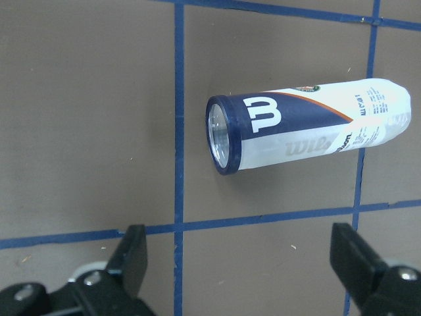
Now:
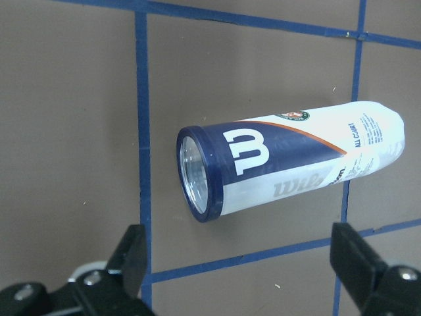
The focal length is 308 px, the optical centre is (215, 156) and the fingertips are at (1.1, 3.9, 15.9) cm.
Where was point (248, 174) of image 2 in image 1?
[262, 132]
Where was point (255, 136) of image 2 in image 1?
[270, 102]
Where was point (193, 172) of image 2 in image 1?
[219, 135]
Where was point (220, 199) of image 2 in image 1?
[238, 154]
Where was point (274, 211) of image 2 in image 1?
[291, 176]
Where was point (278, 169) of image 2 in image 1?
[289, 130]
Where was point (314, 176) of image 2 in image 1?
[322, 139]
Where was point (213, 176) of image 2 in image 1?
[233, 133]
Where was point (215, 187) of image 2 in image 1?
[235, 143]
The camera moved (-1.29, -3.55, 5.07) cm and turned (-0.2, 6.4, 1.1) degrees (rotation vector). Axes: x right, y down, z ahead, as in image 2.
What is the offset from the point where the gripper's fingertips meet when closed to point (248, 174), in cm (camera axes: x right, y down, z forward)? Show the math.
Same point in image 1: (262, 132)
Lens distortion: small
With the camera's turn undone = (262, 132) rotated by (0.2, -6.4, -1.1) degrees = (227, 131)
Parallax in y = 131 - 174 = -43 px
Pixels from centre = 131 - 156 = -25 px
Depth = (focal length · move down - pixels from centre · move ahead) / parallax = (308 · (-3.55) - (-25) · 5.07) / (-43) = (-1093.4 - (-126.75)) / (-43) = -966.65 / (-43) = 22.5 cm
Right of the camera = (x - centre x) · depth / focal length = (248 - 215) · 22.5 / 308 = 2.4 cm
Down from the camera = (y - centre y) · depth / focal length = (174 - 156) · 22.5 / 308 = 1.3 cm
From the fingertips = (right, down, depth) - fingertips = (2.4, 1.3, 22.5) - (1.1, 3.9, 15.9) = (1.3, -2.6, 6.6) cm
Would the fingertips close on that exact spot? no
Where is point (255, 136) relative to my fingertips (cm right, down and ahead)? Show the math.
Same point in image 1: (270, 102)
Lens distortion: small
With the camera's turn undone = (270, 102) rotated by (0.2, -6.4, -1.1) degrees = (234, 101)
Parallax in y = 101 - 136 = -35 px
Pixels from centre = 101 - 156 = -55 px
Depth = (focal length · move down - pixels from centre · move ahead) / parallax = (308 · (-3.55) - (-55) · 5.07) / (-35) = (-1093.4 - (-278.85)) / (-35) = -814.55 / (-35) = 23.3 cm
Right of the camera = (x - centre x) · depth / focal length = (255 - 215) · 23.3 / 308 = 3.0 cm
Down from the camera = (y - centre y) · depth / focal length = (136 - 156) · 23.3 / 308 = -1.5 cm
From the fingertips = (right, down, depth) - fingertips = (3.0, -1.5, 23.3) - (1.1, 3.9, 15.9) = (1.9, -5.4, 7.4) cm
Would the fingertips close on that exact spot? no
